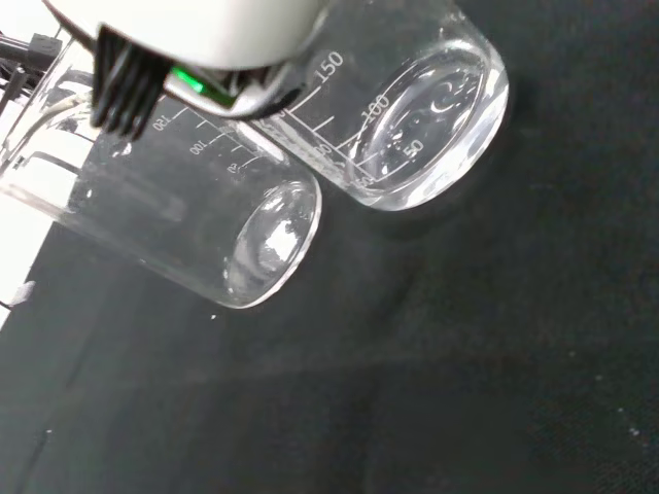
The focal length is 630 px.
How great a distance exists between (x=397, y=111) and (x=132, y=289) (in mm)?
217

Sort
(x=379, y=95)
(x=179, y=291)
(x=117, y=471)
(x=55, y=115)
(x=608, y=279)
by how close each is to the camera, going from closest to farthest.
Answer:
1. (x=608, y=279)
2. (x=379, y=95)
3. (x=55, y=115)
4. (x=117, y=471)
5. (x=179, y=291)

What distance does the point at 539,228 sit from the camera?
15.3 cm

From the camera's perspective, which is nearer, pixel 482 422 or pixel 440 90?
pixel 482 422

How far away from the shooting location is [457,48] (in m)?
0.17

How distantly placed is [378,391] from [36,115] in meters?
0.12

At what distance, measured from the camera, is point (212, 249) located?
235 mm

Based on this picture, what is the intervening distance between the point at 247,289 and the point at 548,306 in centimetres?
12.6

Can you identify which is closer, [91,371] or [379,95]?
[379,95]

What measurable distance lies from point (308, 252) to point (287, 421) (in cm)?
6.2

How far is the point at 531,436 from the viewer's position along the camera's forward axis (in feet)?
0.42

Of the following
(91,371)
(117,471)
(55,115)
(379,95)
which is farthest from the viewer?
(91,371)

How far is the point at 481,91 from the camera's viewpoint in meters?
0.17

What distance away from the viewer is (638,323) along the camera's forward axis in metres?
0.12

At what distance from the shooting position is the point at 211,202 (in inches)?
8.87

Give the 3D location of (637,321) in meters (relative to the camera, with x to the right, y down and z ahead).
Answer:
(0.060, 0.014, 0.124)

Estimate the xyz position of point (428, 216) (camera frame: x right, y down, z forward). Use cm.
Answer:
(2.8, -0.9, 18.5)

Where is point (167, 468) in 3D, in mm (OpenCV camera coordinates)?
(-58, 78, 224)

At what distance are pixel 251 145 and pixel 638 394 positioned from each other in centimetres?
15.1

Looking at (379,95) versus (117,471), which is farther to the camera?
(117,471)

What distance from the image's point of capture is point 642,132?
145mm

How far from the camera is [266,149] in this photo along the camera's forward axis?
0.23 metres

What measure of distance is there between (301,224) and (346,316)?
5.2 centimetres
